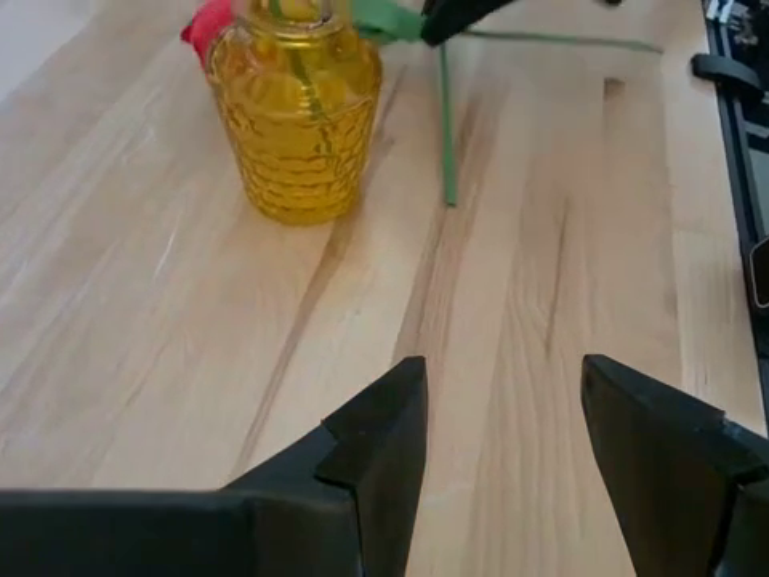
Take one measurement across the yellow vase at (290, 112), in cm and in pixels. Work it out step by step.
Actual span ≈ 6.4 cm
Edge pixels: (220, 112), (375, 112)
Apparent span = 375 − 220 = 155 px
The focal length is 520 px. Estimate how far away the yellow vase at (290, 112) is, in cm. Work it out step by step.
Distance = focal length × actual span / apparent span = 520 × 6.4 / 155 = 21.5 cm
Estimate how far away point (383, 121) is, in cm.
31.5
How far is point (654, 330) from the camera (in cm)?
27.1
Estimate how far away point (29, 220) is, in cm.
23.5
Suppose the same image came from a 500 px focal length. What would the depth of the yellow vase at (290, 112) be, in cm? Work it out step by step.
Distance = focal length × actual span / apparent span = 500 × 6.4 / 155 = 20.6 cm
